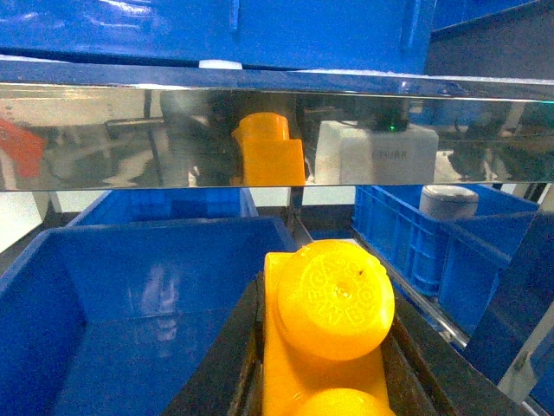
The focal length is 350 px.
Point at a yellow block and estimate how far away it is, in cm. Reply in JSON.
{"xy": [330, 296], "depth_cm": 7.1}
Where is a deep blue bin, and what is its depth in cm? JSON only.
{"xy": [130, 205], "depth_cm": 93.2}
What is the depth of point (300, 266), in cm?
7.7
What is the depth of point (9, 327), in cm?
37.6
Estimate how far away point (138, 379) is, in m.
0.478
